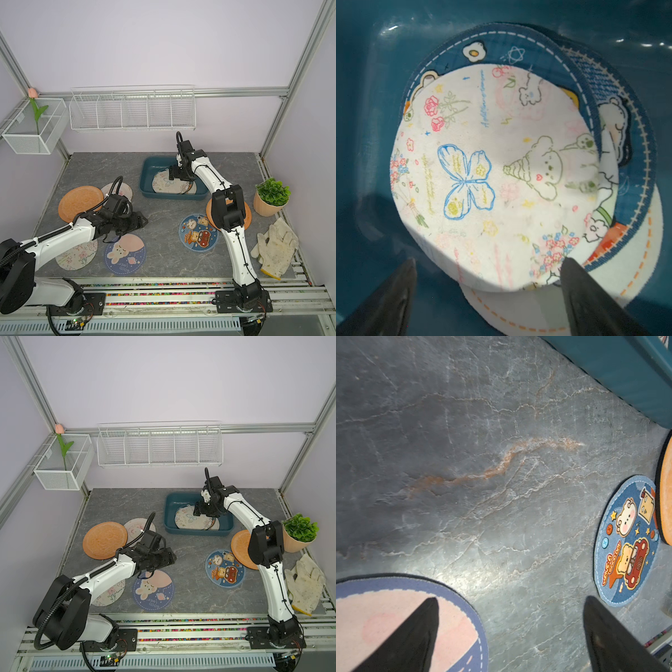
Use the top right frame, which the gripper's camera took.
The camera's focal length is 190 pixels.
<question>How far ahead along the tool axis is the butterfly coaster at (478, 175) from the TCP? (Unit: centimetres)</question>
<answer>7.3 cm</answer>
